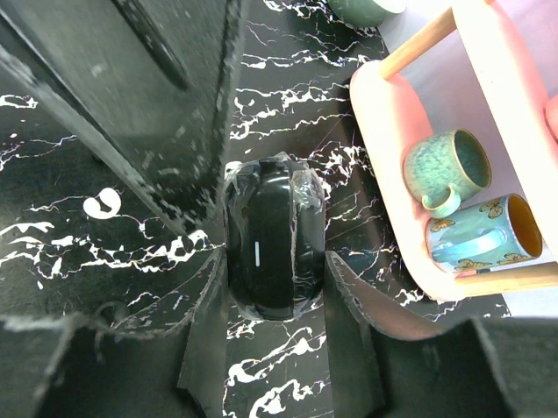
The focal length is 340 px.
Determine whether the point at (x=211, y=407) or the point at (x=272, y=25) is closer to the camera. The point at (x=211, y=407), by the look of it.
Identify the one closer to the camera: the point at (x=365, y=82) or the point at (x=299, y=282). The point at (x=299, y=282), I think.
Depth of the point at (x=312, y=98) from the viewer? Approximately 491 mm.
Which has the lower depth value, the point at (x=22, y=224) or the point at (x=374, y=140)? The point at (x=22, y=224) is closer to the camera.
